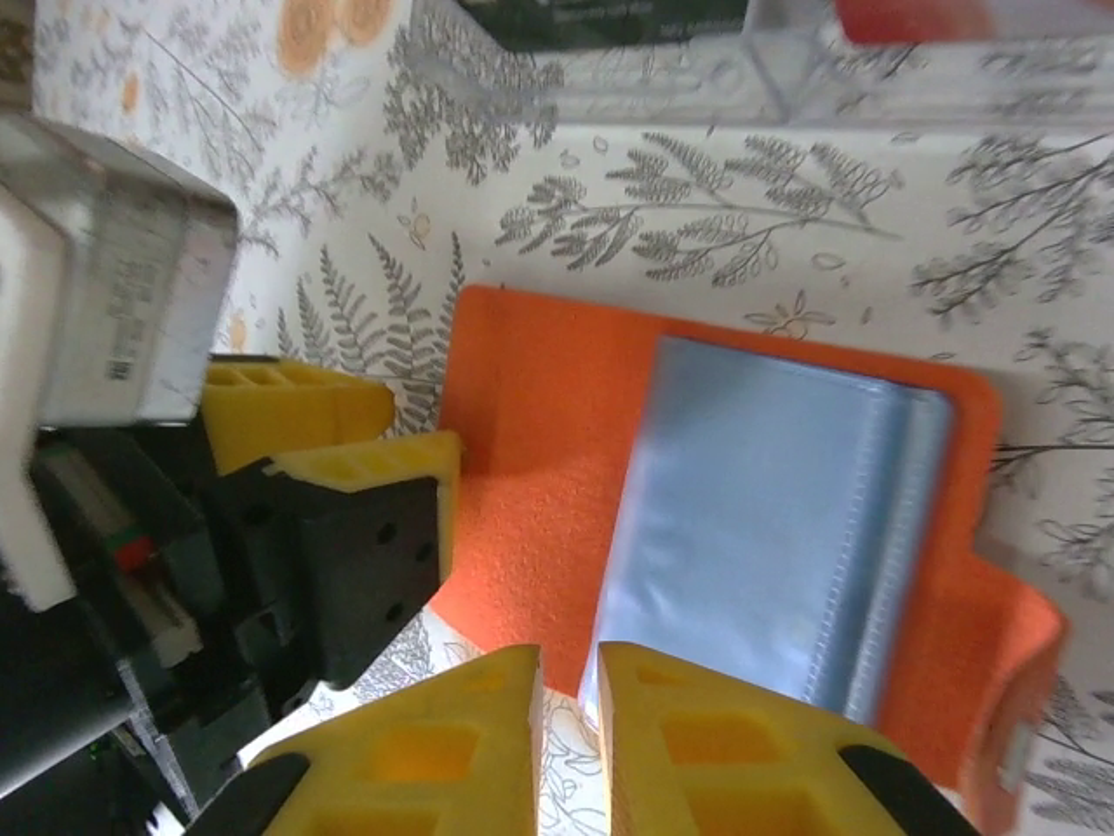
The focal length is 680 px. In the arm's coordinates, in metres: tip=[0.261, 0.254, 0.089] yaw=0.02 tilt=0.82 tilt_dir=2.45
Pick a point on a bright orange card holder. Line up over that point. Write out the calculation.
Bright orange card holder: at (547, 382)
Spot straight below the gripper: (753, 599)
Offset right in the picture ≈ -0.058 m
Offset up in the picture ≈ 0.051 m
Picture right, in the arm's axes = (cos(yaw), sin(yaw)) = (cos(0.02), sin(0.02)) = (1.000, 0.020)
Picture up, in the arm's axes = (-sin(yaw), cos(yaw)) = (-0.020, 1.000)
Move = offset right · picture right + offset up · picture up = -0.058 · (1.000, 0.020) + 0.051 · (-0.020, 1.000) = (-0.059, 0.050) m
New position = tip + move = (0.261, 0.254) + (-0.059, 0.050) = (0.202, 0.304) m
Length of the move = √((-0.059)² + 0.050²) = 0.077 m
Lined up before moving (within 0.02 m)? 0.077 ≥ 0.02, so no
